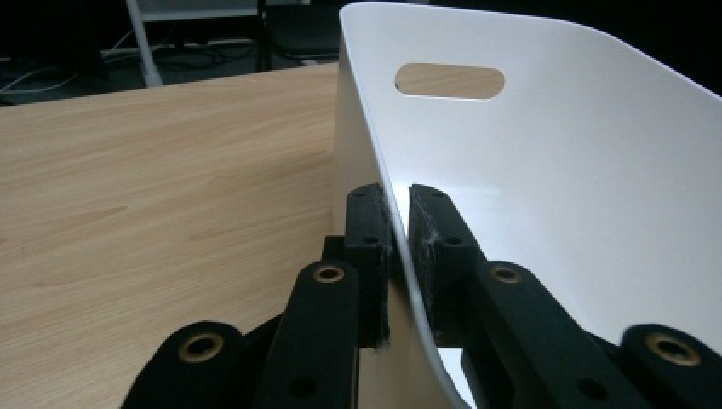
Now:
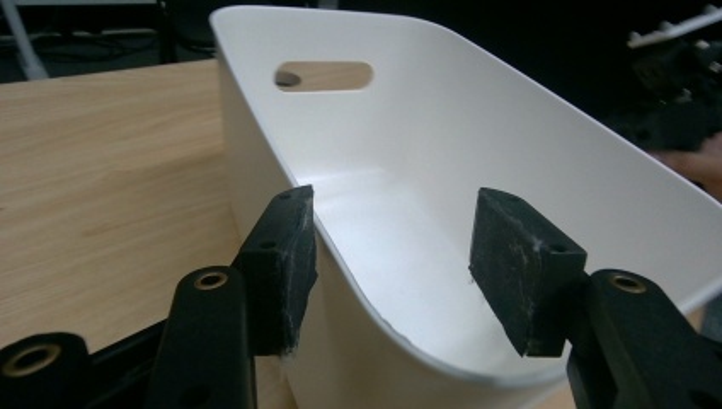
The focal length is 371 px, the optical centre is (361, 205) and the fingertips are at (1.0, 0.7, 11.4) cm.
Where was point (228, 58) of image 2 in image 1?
[350, 58]
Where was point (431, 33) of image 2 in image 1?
[581, 37]
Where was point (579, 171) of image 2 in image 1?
out of view
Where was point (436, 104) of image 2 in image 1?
[570, 118]
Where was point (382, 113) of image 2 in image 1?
[502, 126]
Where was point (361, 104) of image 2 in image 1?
[485, 115]
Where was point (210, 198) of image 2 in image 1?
[310, 207]
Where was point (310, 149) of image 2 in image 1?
[420, 159]
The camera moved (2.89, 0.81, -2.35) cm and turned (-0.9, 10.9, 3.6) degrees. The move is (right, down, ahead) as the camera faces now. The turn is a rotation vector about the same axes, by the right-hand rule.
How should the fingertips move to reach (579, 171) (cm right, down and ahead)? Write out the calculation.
Match in image 1: out of view, so can't triangulate
Depth ≈ 23.7 cm
Right of the camera ≈ 14.1 cm
Down from the camera ≈ -2.2 cm
From the fingertips = (right, down, depth) - fingertips = (14.1, -2.2, 23.7) - (1.0, 0.7, 11.4) = (13.1, -2.9, 12.3) cm
Is that point where the fingertips would close? no
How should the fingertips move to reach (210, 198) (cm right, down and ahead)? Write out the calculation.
Match in image 1: (310, 207)
Lens distortion: small
Corrected for the turn = (310, 207) rotated by (0.9, -10.9, -3.6) degrees = (235, 207)
Disparity in x = 235 - 210 = 25 px
Pixels from centre = 235 - 361 = -126 px
Depth = (focal length * move right - pixels from centre * move ahead) / disparity = (371 * 2.89 - (-126) * (-2.35)) / 25 = (1072.19 - 296.1) / 25 = 776.09 / 25 = 31.0 cm
Right of the camera = (x - centre x) * depth / focal length = (210 - 361) * 31.0 / 371 = -12.6 cm
Down from the camera = (y - centre y) * depth / focal length = (198 - 205) * 31.0 / 371 = -0.6 cm
From the fingertips = (right, down, depth) - fingertips = (-12.6, -0.6, 31.0) - (1.0, 0.7, 11.4) = (-13.6, -1.3, 19.6) cm
Is that point where the fingertips would close? no
